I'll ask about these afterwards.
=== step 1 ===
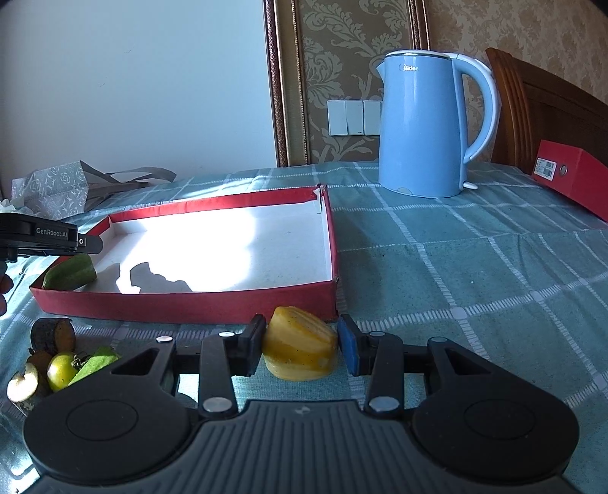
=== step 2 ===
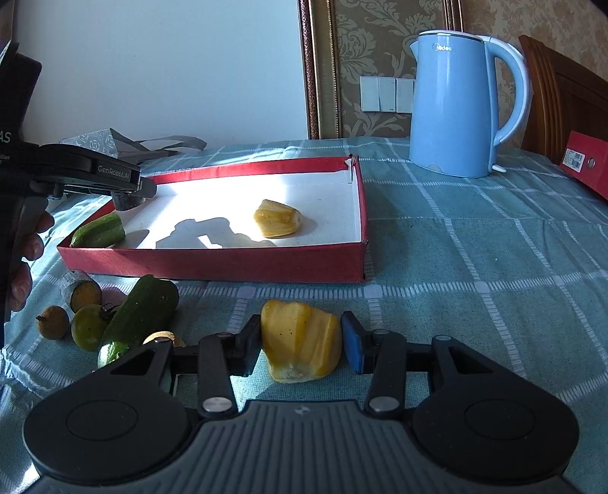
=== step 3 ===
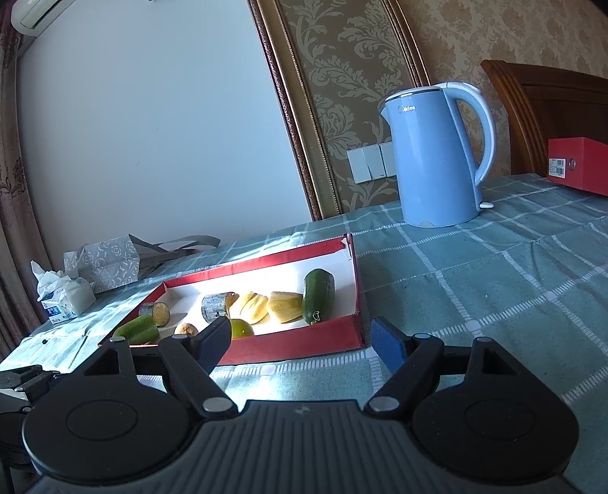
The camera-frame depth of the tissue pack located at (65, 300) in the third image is 48.1cm.
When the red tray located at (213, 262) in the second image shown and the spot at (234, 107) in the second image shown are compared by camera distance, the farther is the spot at (234, 107) in the second image shown.
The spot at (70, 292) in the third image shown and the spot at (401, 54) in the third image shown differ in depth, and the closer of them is the spot at (70, 292) in the third image shown.
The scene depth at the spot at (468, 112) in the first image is 64.9cm.
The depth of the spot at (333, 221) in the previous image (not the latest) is 27.1cm.
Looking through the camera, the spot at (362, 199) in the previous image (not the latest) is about 23.4cm away.
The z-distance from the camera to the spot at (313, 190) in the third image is 72.0cm.
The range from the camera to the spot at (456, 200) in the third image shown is 40.4cm.
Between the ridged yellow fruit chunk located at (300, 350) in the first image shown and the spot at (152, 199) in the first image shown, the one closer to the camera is the ridged yellow fruit chunk located at (300, 350) in the first image shown.
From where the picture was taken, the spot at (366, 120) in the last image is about 66.5cm away.
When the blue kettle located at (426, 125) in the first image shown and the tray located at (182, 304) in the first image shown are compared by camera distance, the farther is the blue kettle.
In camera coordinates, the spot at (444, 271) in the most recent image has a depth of 29.2cm.
